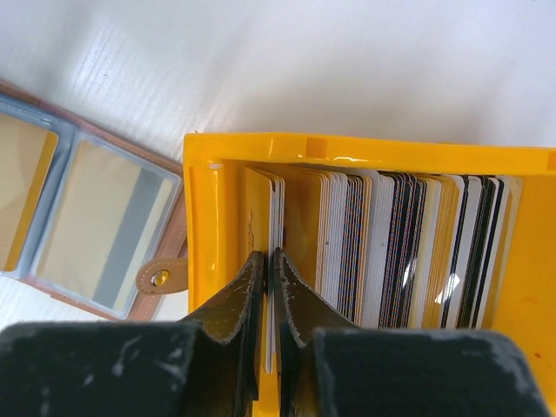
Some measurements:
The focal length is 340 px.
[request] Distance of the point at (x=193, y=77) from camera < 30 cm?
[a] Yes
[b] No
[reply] a
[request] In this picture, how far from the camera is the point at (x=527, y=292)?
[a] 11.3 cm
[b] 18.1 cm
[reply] b
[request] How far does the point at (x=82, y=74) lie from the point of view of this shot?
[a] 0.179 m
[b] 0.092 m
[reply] a
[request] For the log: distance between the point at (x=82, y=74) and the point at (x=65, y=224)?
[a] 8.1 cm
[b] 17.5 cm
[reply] a
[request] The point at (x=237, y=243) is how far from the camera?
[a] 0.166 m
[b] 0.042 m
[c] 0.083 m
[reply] a
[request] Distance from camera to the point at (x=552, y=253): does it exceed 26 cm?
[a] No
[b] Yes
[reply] a
